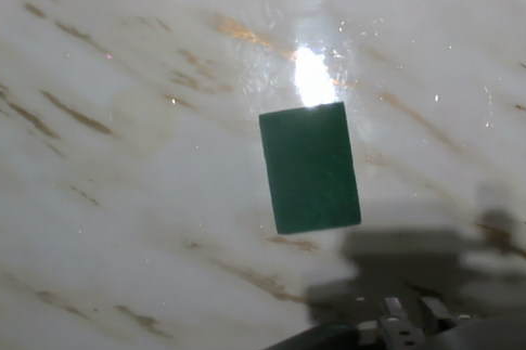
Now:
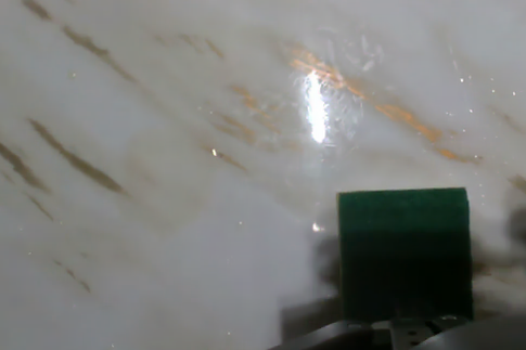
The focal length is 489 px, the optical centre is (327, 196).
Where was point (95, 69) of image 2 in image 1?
[81, 49]
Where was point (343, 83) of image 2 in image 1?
[255, 39]
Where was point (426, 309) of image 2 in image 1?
[325, 185]
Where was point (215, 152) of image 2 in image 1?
[174, 100]
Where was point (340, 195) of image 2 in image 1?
[260, 117]
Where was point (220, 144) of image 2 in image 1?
[175, 92]
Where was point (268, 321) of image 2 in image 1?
[225, 212]
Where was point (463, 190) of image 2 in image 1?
[341, 102]
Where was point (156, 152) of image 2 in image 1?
[132, 102]
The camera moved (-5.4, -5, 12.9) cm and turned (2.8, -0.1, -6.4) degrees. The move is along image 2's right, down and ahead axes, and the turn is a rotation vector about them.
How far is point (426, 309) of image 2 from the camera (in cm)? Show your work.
In image 1: (325, 185)
Lens distortion: small
Corrected for the turn = (325, 185) rotated by (-2.8, 0.1, 6.4) degrees = (326, 209)
Disparity in x = 326 - 426 = -100 px
Pixels from centre = 326 - 327 = -1 px
Depth = (focal length × move right - pixels from centre × move ahead) / disparity = (489 × (-5.4) - (-1) × 12.9) / (-100) = (-2640.6 - (-12.9)) / (-100) = -2627.7 / (-100) = 26.3 cm
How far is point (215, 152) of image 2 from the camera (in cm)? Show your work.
In image 1: (174, 100)
Lens distortion: small
Corrected for the turn = (174, 100) rotated by (-2.8, 0.1, 6.4) degrees = (187, 108)
Disparity in y = 108 - 152 = -44 px
Pixels from centre = 108 - 196 = -88 px
Depth = (focal length × move down - pixels from centre × move ahead) / disparity = (489 × (-5) - (-88) × 12.9) / (-44) = (-2445 - (-1135.2)) / (-44) = -1309.8 / (-44) = 29.8 cm
